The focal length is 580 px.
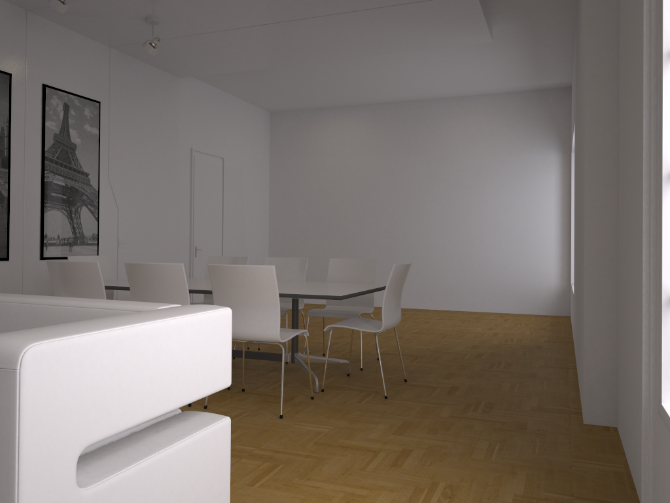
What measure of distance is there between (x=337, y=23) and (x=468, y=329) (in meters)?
4.02

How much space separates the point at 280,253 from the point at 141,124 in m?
4.06

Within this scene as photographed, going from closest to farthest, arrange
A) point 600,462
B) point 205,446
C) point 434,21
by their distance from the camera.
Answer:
point 205,446, point 600,462, point 434,21

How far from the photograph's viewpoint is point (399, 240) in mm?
9830

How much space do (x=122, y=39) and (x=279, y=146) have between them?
14.6 feet

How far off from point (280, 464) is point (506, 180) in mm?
7356

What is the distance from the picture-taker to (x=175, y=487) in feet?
5.24

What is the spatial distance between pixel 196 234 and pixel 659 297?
24.0 ft

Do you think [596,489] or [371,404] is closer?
[596,489]

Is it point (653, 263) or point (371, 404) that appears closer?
point (653, 263)

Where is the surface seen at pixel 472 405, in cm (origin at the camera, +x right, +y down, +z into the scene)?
(91, 110, 385)

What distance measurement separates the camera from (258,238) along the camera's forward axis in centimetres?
1036

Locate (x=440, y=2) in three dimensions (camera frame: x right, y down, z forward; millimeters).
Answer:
(979, -2207, 5407)

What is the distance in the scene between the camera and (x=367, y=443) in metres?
3.09

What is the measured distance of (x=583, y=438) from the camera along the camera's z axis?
126 inches

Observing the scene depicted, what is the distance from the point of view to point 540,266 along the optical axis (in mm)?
9003

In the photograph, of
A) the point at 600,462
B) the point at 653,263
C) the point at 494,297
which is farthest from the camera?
the point at 494,297

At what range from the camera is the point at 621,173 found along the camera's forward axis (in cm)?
323

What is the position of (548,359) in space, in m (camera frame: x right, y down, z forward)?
(2.01, 1.12, 5.45)

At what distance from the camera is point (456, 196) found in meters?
9.49

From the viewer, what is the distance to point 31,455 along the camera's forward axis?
1166 millimetres

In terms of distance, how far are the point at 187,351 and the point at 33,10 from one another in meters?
5.42

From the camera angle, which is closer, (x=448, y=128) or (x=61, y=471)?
(x=61, y=471)
